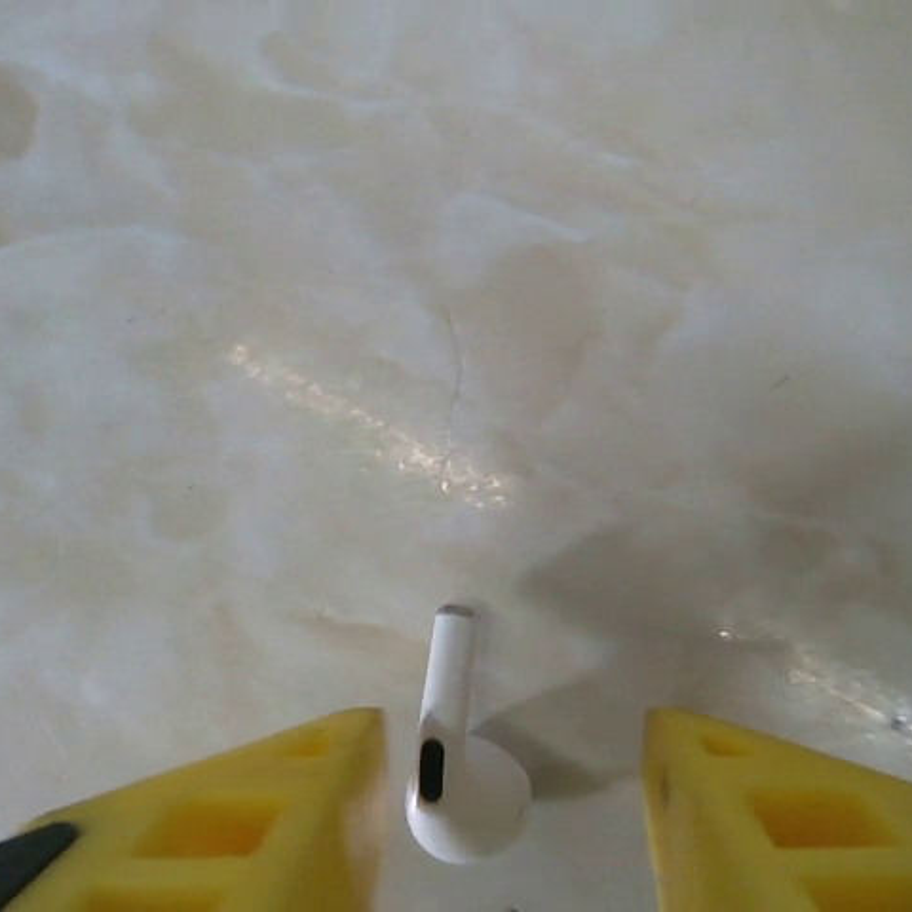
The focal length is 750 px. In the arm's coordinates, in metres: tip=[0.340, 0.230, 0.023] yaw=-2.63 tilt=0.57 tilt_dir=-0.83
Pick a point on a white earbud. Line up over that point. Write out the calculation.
White earbud: at (470, 793)
Where the gripper would land: (528, 722)
Gap right in the picture ≈ -0.005 m
Gap up in the picture ≈ -0.005 m
Picture right, in the arm's axes = (cos(yaw), sin(yaw)) = (cos(-2.63), sin(-2.63)) = (-0.872, -0.490)
Picture up, in the arm's axes = (-sin(yaw), cos(yaw)) = (0.490, -0.872)
Move = gap right * picture right + gap up * picture up = -0.005 * (-0.872, -0.490) + (-0.005) * (0.490, -0.872) = (0.002, 0.007) m
Target = tip + move = (0.340, 0.230) + (0.002, 0.007) = (0.342, 0.237) m
Length of the move = sqrt(0.002^2 + 0.007^2) = 0.007 m
Lined up before moving (within 0.02 m)? 0.007 < 0.02, so yes
